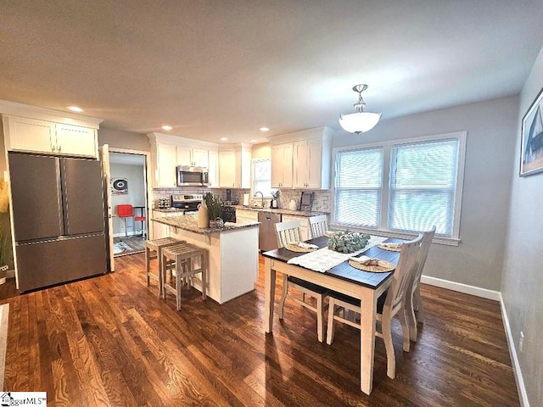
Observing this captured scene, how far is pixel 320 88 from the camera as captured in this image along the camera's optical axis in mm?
2496

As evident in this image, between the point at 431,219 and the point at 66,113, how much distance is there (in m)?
5.39

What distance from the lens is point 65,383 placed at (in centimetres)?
167

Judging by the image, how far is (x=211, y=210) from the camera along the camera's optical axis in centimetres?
287

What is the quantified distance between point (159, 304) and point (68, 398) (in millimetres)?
1239

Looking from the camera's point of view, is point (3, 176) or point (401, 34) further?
point (3, 176)

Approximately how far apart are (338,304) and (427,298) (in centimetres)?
177

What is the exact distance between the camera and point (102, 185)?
3592mm

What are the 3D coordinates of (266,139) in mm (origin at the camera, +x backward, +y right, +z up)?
(-5191, -103, 1421)

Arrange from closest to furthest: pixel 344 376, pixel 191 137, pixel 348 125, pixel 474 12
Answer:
pixel 474 12
pixel 344 376
pixel 348 125
pixel 191 137

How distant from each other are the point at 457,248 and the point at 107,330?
4.28 m

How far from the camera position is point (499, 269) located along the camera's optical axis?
2.91 metres

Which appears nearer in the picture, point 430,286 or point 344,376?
point 344,376

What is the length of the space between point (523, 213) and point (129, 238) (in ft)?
24.2

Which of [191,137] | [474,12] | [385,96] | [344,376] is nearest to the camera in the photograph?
[474,12]

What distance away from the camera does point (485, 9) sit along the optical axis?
4.49ft

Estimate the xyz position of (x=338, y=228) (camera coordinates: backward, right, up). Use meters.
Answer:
(-4.39, 1.26, -0.47)

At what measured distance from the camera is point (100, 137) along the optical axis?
4184 mm

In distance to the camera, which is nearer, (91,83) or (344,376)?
(344,376)

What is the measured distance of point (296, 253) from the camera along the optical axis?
2.26m

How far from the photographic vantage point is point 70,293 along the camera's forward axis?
10.0ft

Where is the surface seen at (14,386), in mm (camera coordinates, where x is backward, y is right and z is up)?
(-1644, -1802, -1284)

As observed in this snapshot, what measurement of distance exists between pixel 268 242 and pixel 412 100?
10.9 ft
